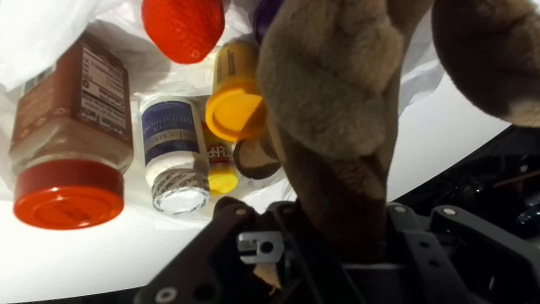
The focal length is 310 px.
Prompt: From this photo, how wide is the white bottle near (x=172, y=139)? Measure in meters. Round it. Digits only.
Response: 0.04

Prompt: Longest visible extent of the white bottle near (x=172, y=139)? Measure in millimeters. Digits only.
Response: 90

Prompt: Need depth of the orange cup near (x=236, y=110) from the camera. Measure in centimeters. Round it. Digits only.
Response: 20

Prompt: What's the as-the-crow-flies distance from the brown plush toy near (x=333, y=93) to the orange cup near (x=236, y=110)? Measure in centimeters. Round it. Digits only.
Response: 11

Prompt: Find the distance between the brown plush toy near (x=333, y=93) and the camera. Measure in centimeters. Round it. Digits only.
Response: 10

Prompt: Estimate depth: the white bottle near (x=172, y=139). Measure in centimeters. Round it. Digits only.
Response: 22

